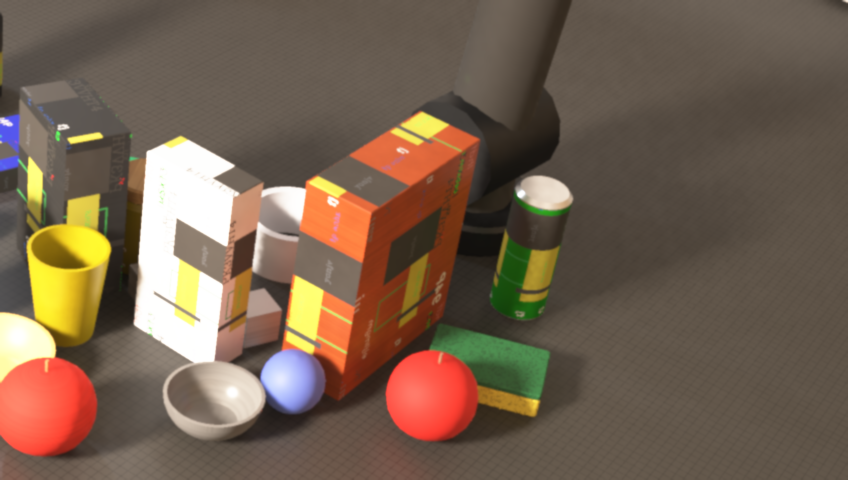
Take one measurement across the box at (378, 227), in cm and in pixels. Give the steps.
Physical size: about 23.9 cm
Opposite edges: (343, 396), (401, 123)
Size in the image = sqrt((401 - 343)^2 + (396 - 123)^2) = 279 px
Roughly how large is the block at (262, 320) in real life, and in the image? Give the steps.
Physical size: about 4.6 cm
Opposite edges: (260, 343), (266, 291)
Size in the image = sqrt((266 - 260)^2 + (343 - 291)^2) = 52 px
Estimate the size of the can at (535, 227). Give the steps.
Physical size: about 14.0 cm
Opposite edges: (512, 319), (548, 177)
Size in the image = sqrt((548 - 512)^2 + (319 - 177)^2) = 146 px
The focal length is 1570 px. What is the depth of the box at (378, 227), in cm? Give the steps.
Distance from the camera = focal length * physical size / size in the image = 1570 * 23.9 / 279 = 134.5 cm
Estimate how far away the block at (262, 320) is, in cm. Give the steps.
Distance from the camera = focal length * physical size / size in the image = 1570 * 4.6 / 52 = 138.9 cm
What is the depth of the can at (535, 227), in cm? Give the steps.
Distance from the camera = focal length * physical size / size in the image = 1570 * 14.0 / 146 = 150.5 cm
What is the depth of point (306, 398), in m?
1.292
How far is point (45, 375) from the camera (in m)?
1.200
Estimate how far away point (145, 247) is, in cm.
133.2
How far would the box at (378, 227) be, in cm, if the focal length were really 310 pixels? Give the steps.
Distance from the camera = focal length * physical size / size in the image = 310 * 23.9 / 279 = 26.6 cm
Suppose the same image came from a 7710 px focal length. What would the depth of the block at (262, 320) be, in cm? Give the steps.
Distance from the camera = focal length * physical size / size in the image = 7710 * 4.6 / 52 = 682.0 cm
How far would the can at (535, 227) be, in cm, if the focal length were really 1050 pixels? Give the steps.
Distance from the camera = focal length * physical size / size in the image = 1050 * 14.0 / 146 = 100.7 cm
